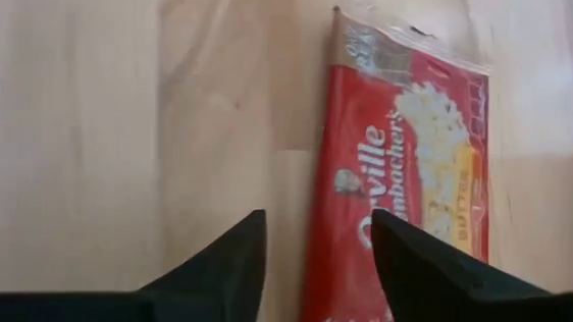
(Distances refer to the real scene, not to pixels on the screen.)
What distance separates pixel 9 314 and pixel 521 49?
0.289 m

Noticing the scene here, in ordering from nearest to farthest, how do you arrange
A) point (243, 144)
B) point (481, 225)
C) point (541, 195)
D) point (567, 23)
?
point (243, 144), point (481, 225), point (541, 195), point (567, 23)

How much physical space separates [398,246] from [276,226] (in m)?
0.059

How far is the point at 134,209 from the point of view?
0.373 ft

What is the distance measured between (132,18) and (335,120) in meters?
0.088

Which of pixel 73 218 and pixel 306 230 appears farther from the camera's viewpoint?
pixel 306 230

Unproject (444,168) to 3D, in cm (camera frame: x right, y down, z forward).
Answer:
(7.8, 0.4, 16.2)

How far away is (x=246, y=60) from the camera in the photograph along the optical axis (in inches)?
5.50

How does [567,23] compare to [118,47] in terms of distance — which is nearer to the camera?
[118,47]

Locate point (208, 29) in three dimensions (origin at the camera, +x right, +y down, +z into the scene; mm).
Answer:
(-32, -54, 135)

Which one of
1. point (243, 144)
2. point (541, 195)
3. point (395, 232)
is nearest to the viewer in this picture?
point (395, 232)

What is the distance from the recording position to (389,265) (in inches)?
3.50

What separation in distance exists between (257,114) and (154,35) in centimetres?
4.9

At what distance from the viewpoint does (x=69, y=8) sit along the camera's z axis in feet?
0.380

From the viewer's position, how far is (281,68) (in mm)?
146

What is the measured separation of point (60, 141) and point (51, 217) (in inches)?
0.97

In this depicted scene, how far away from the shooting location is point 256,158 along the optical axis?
134 millimetres

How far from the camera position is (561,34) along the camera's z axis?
25.3 cm

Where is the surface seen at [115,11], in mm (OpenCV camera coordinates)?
(-63, -55, 122)

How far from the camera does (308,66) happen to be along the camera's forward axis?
15.2 cm

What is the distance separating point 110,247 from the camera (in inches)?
4.29

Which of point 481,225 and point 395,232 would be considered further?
point 481,225

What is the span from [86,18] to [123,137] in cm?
4.4
